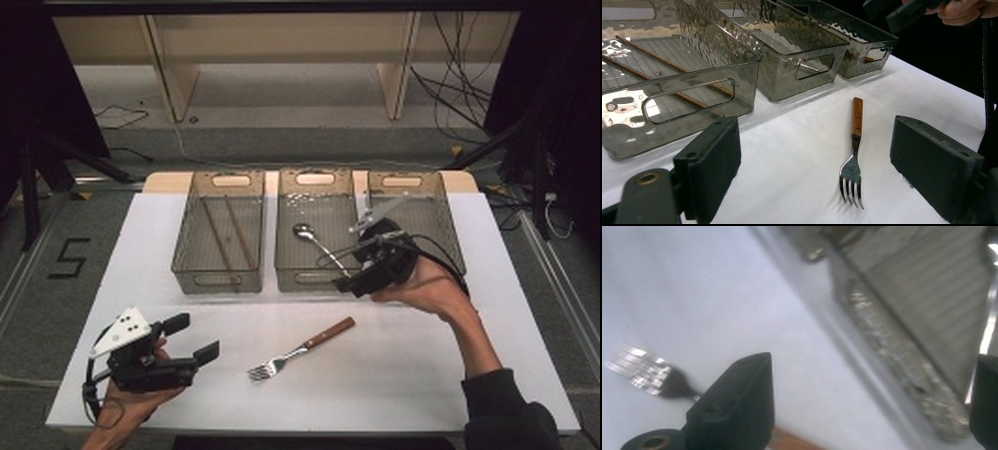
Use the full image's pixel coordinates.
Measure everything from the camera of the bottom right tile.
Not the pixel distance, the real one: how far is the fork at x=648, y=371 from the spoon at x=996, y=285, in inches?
~11.1 in
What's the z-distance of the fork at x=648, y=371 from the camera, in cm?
~27.0 cm
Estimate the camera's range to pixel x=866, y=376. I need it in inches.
~9.3 in
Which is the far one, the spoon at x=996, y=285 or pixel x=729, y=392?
the spoon at x=996, y=285
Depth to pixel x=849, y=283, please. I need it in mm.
~208 mm
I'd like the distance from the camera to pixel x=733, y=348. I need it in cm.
~26.6 cm
